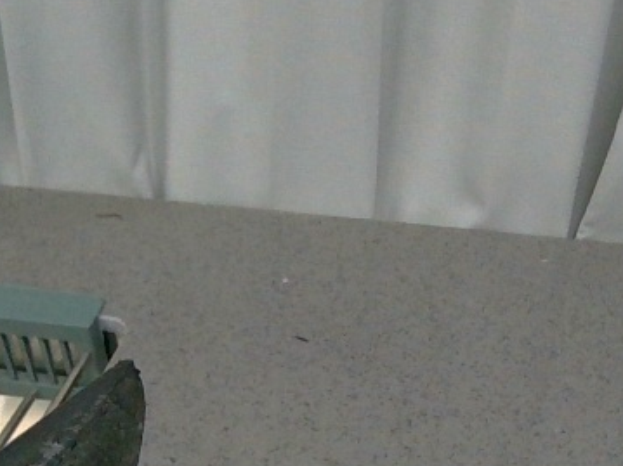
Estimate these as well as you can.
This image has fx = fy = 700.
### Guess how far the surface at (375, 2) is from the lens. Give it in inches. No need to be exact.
22 in

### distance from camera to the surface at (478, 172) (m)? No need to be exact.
0.62 m

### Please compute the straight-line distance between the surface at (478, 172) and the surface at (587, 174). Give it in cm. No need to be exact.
10 cm

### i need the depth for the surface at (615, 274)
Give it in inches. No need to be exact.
23 in

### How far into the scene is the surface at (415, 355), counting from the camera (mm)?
495 mm

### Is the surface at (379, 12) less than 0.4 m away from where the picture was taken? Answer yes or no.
no

